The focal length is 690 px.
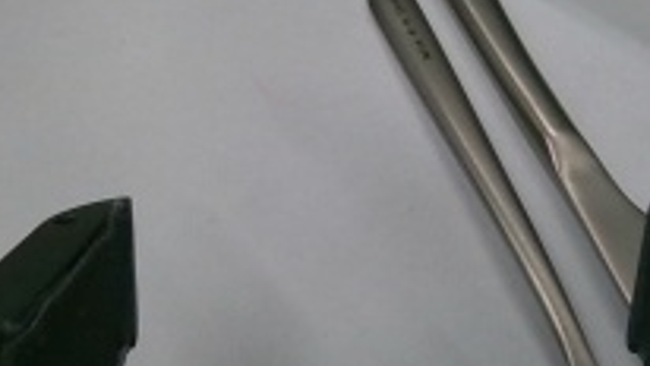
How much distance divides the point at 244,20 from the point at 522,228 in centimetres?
10.3

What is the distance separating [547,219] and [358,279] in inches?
1.71

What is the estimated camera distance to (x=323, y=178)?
0.163 m

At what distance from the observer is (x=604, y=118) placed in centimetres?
16.6

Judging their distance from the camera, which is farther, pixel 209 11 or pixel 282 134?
pixel 209 11

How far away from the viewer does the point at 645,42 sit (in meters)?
0.181

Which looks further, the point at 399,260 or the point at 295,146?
the point at 295,146

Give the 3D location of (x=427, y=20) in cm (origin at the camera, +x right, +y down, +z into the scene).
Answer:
(2.8, -4.5, 19.1)

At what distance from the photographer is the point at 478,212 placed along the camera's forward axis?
0.152 m

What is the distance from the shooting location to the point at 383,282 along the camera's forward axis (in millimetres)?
144

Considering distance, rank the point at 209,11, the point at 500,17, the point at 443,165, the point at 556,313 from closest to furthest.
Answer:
the point at 556,313 < the point at 443,165 < the point at 500,17 < the point at 209,11

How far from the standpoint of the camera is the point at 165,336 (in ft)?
0.463

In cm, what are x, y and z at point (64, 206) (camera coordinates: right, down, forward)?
(-6.3, 0.6, 16.5)

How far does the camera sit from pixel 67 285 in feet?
0.231

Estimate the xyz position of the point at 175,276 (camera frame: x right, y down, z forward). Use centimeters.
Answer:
(-3.3, 2.0, 15.0)

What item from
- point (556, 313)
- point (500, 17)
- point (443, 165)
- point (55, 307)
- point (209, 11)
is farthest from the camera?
point (209, 11)

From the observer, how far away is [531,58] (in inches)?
7.12

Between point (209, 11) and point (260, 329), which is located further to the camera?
point (209, 11)

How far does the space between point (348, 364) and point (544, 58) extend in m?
0.098

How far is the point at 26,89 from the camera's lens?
0.192 meters

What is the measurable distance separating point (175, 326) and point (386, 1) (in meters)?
0.109

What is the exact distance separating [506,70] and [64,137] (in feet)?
0.377

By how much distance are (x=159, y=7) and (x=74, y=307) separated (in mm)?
155
